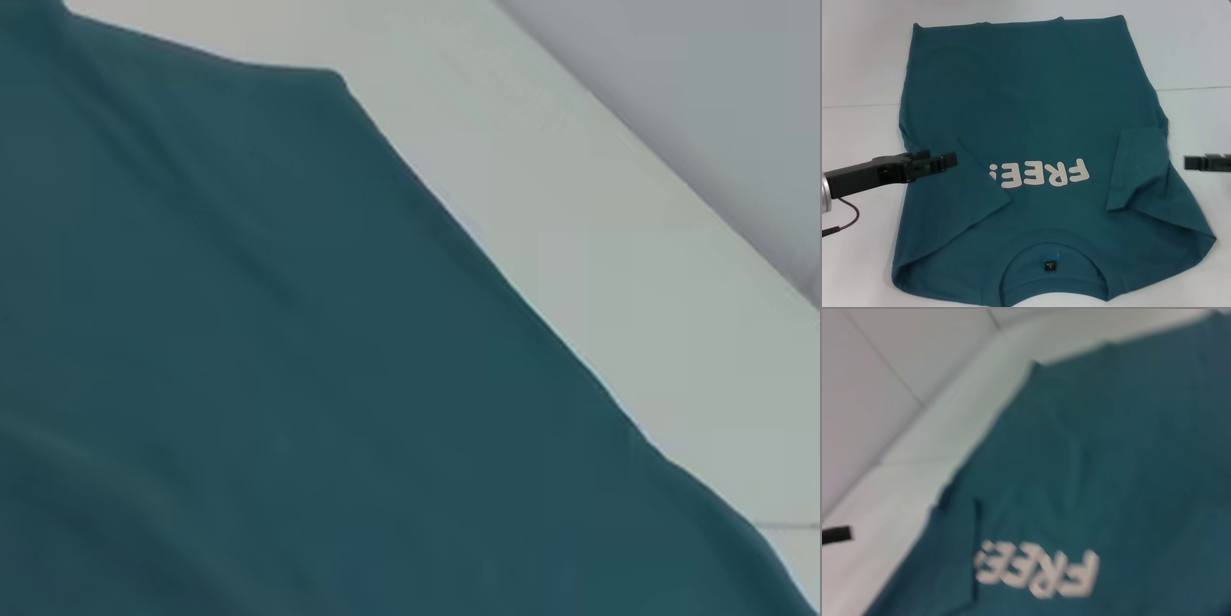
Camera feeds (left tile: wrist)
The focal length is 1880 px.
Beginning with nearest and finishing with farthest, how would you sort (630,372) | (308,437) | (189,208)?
(308,437)
(189,208)
(630,372)

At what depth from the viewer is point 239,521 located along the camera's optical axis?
1.641 ft

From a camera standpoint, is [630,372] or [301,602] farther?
[630,372]

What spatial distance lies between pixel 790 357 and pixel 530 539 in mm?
361

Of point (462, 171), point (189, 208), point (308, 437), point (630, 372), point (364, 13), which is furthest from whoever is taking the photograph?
point (364, 13)

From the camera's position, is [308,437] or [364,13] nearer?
[308,437]

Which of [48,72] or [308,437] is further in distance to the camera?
[48,72]

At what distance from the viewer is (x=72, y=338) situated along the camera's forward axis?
53.5 centimetres

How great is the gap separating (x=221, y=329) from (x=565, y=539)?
0.125 meters

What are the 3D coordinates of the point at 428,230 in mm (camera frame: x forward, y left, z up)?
(752, -7, 31)

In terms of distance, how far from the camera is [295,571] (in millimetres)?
494

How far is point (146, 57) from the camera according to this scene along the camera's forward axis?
29.32 inches

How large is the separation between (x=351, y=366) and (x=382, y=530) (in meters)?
0.090

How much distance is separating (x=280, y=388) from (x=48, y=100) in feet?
0.498

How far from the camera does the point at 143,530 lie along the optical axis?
0.472m

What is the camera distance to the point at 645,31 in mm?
1112

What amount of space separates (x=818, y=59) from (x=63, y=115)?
1.685ft

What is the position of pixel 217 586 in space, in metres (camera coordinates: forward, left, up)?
(0.468, 0.047, -0.068)

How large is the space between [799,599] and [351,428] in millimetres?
169

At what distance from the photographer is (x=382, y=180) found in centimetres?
76.9

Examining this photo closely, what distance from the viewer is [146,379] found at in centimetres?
53.8

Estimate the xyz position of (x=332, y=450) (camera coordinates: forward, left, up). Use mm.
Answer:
(561, 23, -42)

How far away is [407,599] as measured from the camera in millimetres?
512
